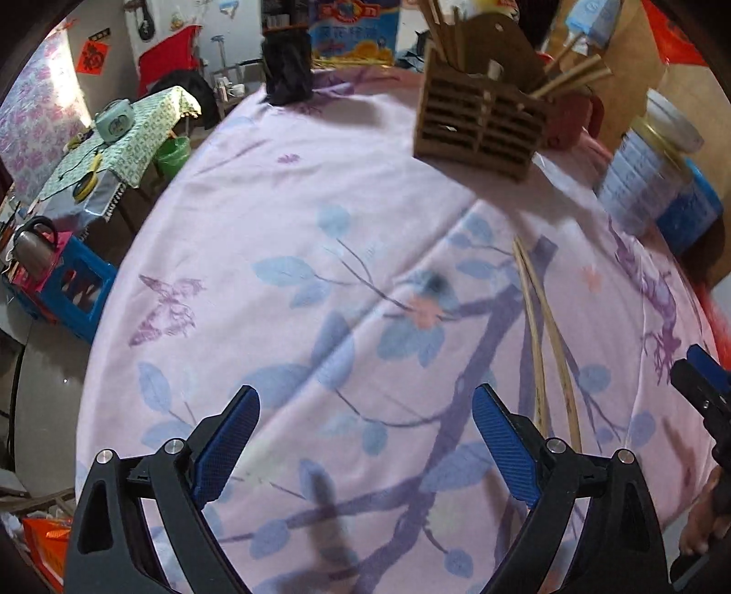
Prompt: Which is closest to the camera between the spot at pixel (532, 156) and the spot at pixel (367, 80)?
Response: the spot at pixel (532, 156)

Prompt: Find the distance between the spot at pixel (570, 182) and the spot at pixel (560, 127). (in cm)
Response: 9.1 cm

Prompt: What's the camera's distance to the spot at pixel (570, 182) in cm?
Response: 31.0 cm

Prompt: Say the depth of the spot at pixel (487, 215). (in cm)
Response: 24.8 cm

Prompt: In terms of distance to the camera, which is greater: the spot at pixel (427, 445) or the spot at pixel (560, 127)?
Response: the spot at pixel (560, 127)

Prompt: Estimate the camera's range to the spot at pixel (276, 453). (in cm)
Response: 14.4 cm

